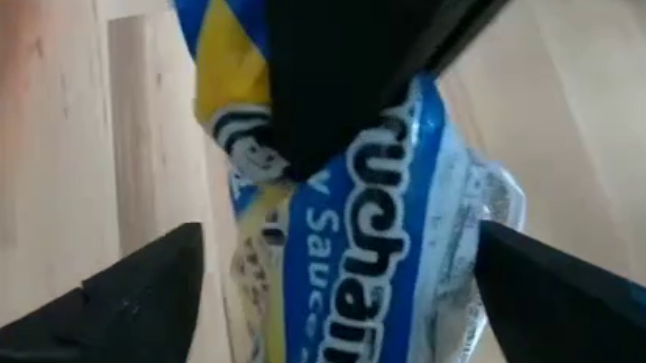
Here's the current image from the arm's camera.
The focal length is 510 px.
depth at point <169, 260> ... 8.1 centimetres.
lens-to-point <19, 267> distance ... 22.5 centimetres.
range point <169, 260> to point <400, 111> ... 4.4 centimetres.
point-to-point distance point <178, 77>–point <492, 3> ... 20.6 centimetres.
